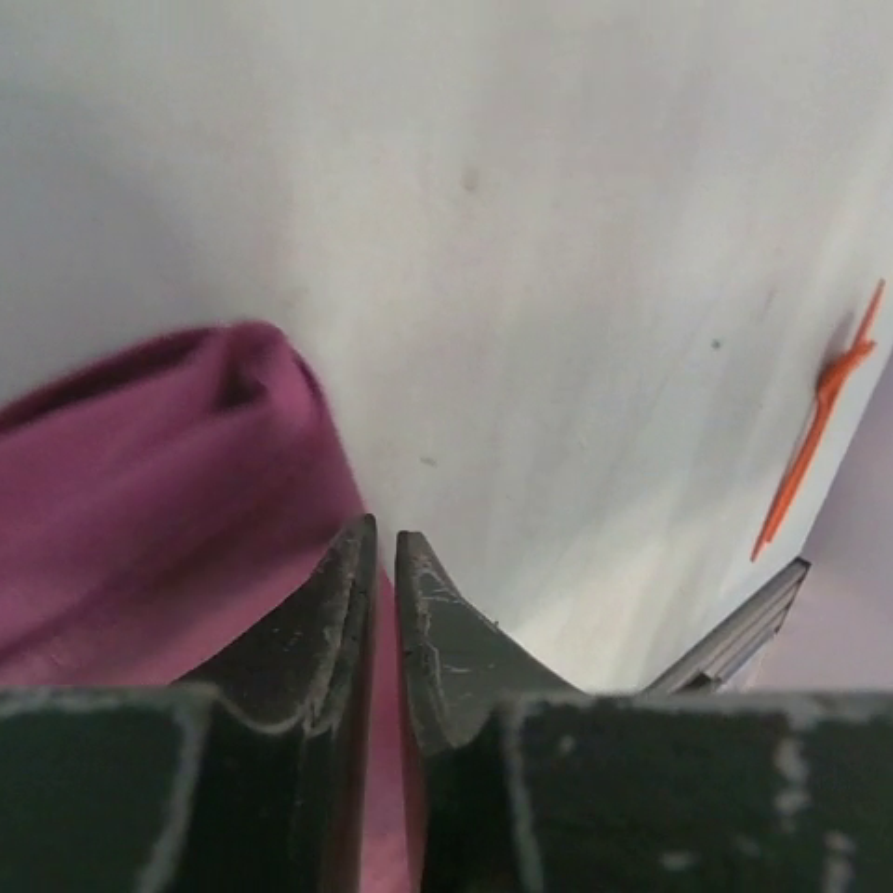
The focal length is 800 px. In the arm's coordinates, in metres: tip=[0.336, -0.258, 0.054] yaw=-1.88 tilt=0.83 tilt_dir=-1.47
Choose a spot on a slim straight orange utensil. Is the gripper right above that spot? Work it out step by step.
Slim straight orange utensil: pixel (832, 376)
Where the gripper would land: (283, 480)
Offset right in the image ≈ 0.424 m
Offset up in the image ≈ -0.138 m (measured in the arm's xy plane; from this camera angle, the point appears above the landing spot)
Image right, in the arm's axes = (cos(yaw), sin(yaw)) = (cos(-1.88), sin(-1.88)) = (-0.304, -0.953)
Image up, in the arm's axes = (-sin(yaw), cos(yaw)) = (0.953, -0.304)
Move = offset right × image right + offset up × image up = 0.424 × (-0.304, -0.953) + (-0.138) × (0.953, -0.304) = (-0.260, -0.362) m
New position = tip + move = (0.336, -0.258) + (-0.260, -0.362) = (0.076, -0.620) m
Length of the move = √((-0.260)² + (-0.362)²) = 0.446 m
Lined up (within 0.02 m)? 0.446 ≥ 0.02, so no
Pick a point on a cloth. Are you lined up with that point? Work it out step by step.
Cloth: pixel (121, 516)
Where the gripper would land: (283, 480)
Offset right in the image ≈ -0.034 m
Offset up in the image ≈ 0.009 m (measured in the arm's xy plane; from this camera angle, the point appears below the landing spot)
Image right, in the arm's axes = (cos(yaw), sin(yaw)) = (cos(-1.88), sin(-1.88)) = (-0.304, -0.953)
Image up, in the arm's axes = (-sin(yaw), cos(yaw)) = (0.953, -0.304)
Move = offset right × image right + offset up × image up = -0.034 × (-0.304, -0.953) + 0.009 × (0.953, -0.304) = (0.019, 0.030) m
New position = tip + move = (0.336, -0.258) + (0.019, 0.030) = (0.355, -0.228) m
Length of the move = √(0.019² + 0.030²) = 0.036 m
Lined up (within 0.02 m)? 0.036 ≥ 0.02, so no
